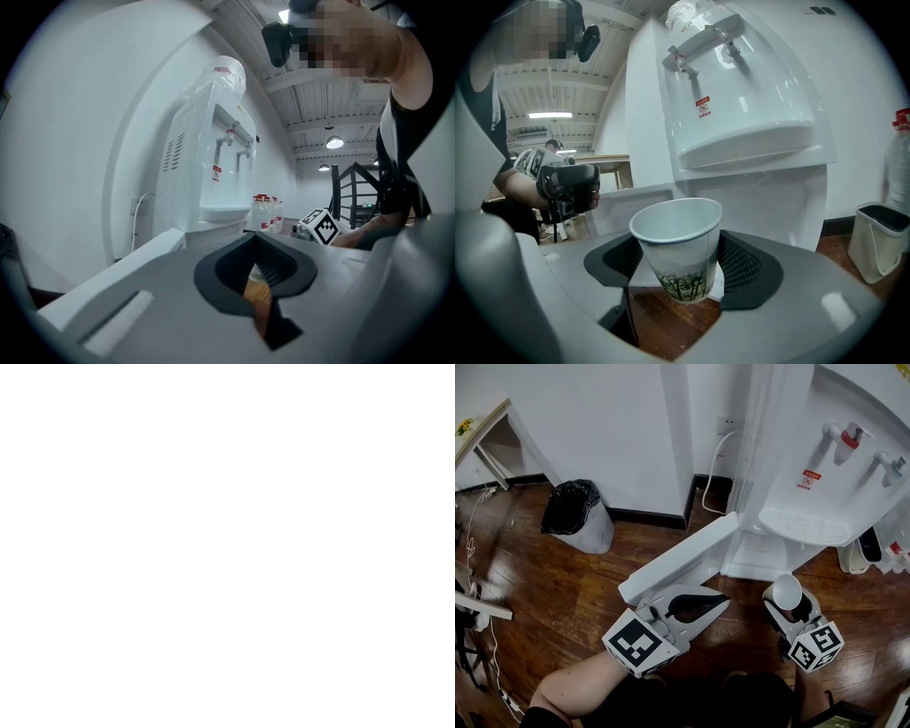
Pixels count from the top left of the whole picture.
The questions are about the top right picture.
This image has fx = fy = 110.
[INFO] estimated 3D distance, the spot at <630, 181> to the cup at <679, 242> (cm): 174.2
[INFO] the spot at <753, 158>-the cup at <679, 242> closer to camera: cup at <679, 242>
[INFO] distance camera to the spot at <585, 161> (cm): 87.2
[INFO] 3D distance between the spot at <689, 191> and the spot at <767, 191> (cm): 18.6
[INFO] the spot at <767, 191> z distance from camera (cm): 18.6
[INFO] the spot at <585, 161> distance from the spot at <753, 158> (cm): 133.0
